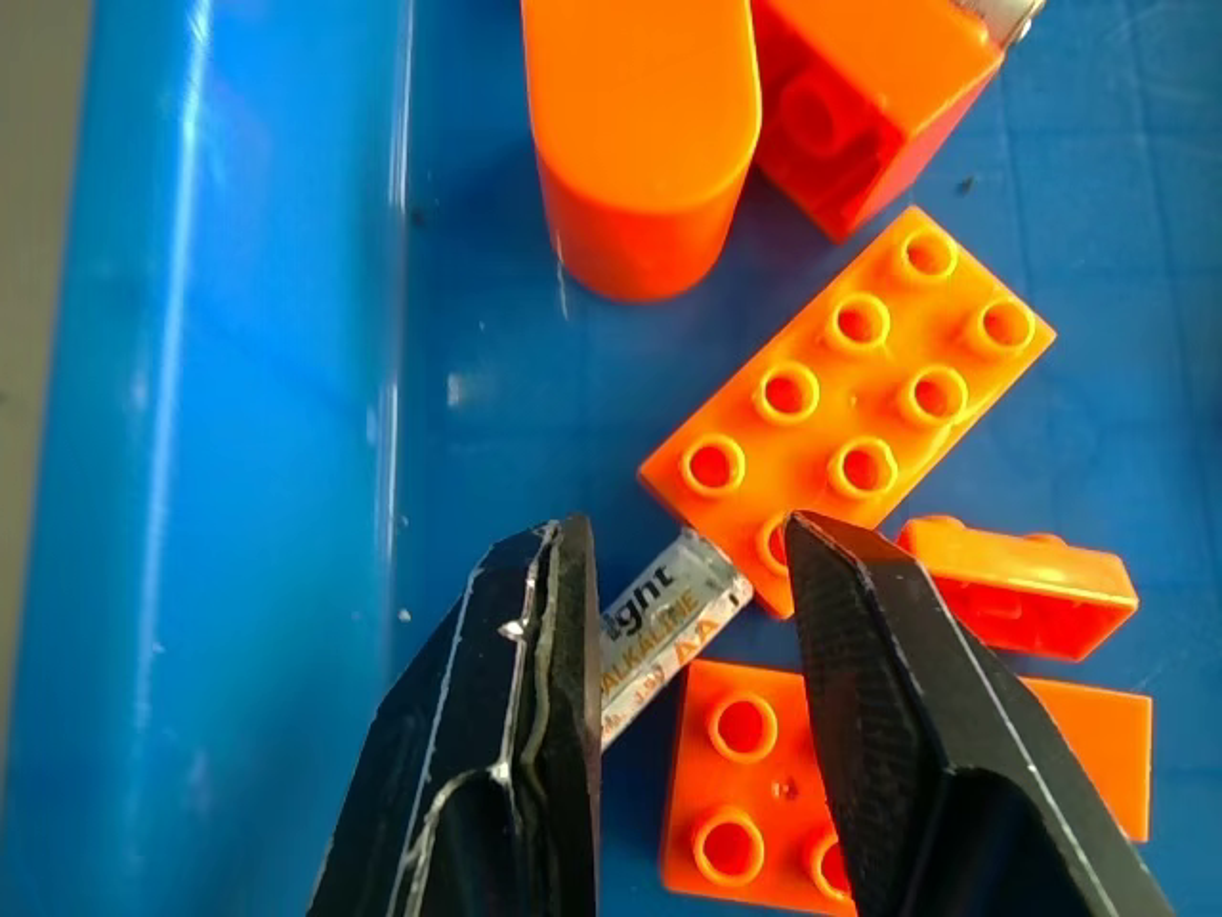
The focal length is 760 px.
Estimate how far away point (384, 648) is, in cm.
11.5
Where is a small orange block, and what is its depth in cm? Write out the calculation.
Pixel: (871, 383)
Edge pixels: (714, 542), (983, 268)
Apparent size = sqrt((983 - 714)^2 + (542 - 268)^2) = 384 px
Physical size ≈ 5.8 cm
Distance = focal length * physical size / apparent size = 760 * 5.8 / 384 = 11.5 cm
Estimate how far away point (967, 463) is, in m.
0.120
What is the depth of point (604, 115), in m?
0.097
